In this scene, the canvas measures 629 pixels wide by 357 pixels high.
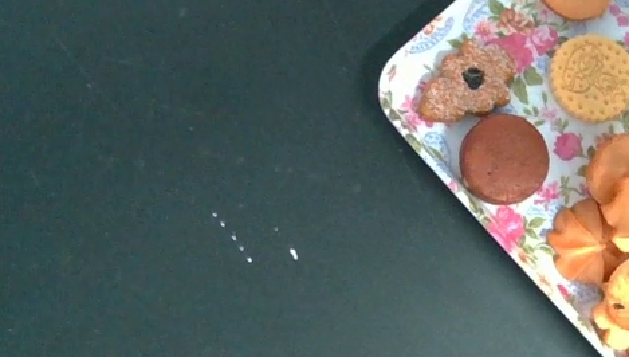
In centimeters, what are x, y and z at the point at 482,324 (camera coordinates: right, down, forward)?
(8.2, 7.2, 28.1)

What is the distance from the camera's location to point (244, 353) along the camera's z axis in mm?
282

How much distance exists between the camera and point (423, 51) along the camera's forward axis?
0.940 ft

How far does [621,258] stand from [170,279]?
0.705 ft

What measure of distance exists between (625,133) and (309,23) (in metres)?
0.17

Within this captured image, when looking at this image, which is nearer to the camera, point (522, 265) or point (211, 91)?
point (522, 265)

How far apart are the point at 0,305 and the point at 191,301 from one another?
0.08 m

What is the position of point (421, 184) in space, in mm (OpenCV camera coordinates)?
(54, 3, 288)

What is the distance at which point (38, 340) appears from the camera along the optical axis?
0.28 metres

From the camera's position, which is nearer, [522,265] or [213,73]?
[522,265]

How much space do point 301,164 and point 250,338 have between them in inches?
3.31

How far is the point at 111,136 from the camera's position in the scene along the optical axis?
0.29 m

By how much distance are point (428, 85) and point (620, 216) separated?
114 millimetres

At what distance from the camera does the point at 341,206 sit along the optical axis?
0.29 m

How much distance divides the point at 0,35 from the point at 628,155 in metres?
0.30

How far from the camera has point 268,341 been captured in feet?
0.93

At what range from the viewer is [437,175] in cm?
28.9

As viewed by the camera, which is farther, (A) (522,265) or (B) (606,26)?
(B) (606,26)

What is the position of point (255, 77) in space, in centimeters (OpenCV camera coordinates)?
(-2.8, -5.0, 29.4)

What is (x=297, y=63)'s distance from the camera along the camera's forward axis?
0.967 ft

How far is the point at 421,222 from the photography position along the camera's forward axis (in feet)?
0.94
